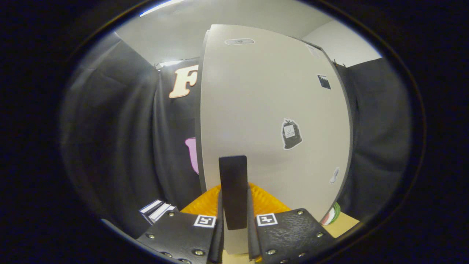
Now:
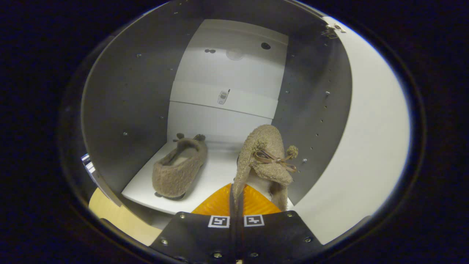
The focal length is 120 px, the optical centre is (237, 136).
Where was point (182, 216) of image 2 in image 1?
on the gripper
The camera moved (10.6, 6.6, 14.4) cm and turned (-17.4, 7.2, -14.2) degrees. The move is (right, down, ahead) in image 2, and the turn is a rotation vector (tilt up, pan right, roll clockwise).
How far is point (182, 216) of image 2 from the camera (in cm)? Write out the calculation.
Same point in image 1: it moves with the camera, so can't triangulate
Estimated depth ~ 6.0 cm
